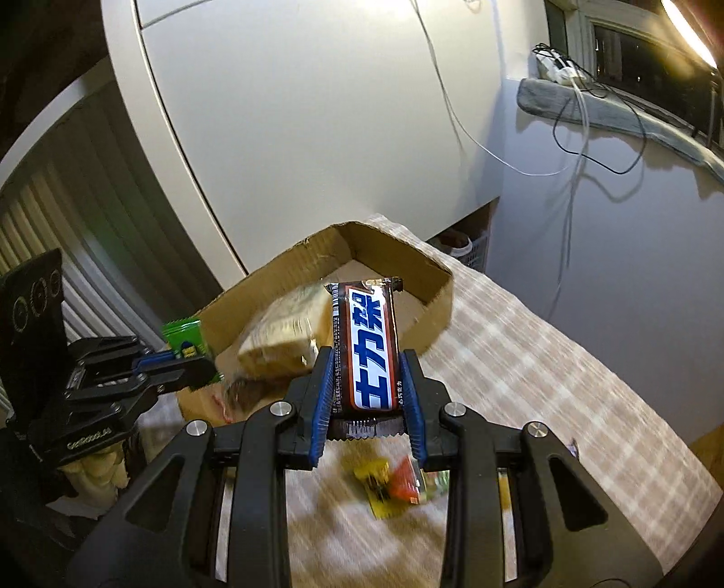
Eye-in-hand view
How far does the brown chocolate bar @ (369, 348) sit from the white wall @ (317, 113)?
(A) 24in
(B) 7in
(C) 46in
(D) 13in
D

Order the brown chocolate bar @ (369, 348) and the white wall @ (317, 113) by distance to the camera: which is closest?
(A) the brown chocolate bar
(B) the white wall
A

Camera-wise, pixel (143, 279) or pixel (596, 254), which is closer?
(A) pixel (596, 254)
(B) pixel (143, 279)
B

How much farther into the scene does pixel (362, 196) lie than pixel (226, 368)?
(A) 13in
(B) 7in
B

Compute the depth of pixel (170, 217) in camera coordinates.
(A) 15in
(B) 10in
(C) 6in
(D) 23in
A

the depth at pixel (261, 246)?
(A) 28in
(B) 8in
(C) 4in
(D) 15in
D

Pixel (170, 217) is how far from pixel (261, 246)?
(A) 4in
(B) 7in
B

